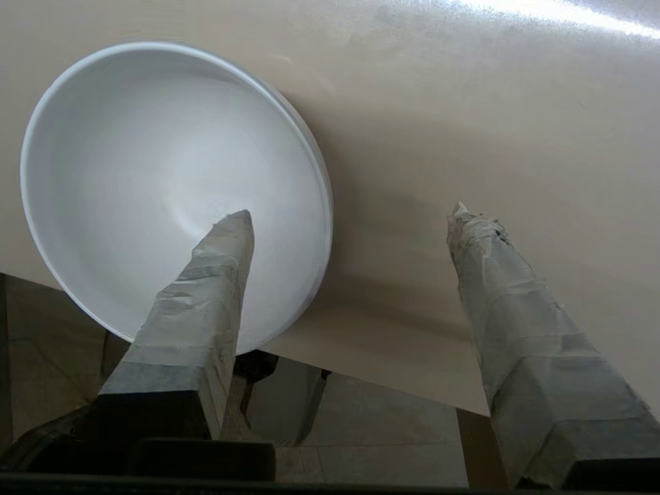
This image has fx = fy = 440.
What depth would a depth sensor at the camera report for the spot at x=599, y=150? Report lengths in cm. Roughly 17 cm.
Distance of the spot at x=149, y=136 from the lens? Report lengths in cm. Roughly 18 cm.
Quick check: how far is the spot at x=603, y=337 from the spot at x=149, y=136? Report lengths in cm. Roughly 22 cm.
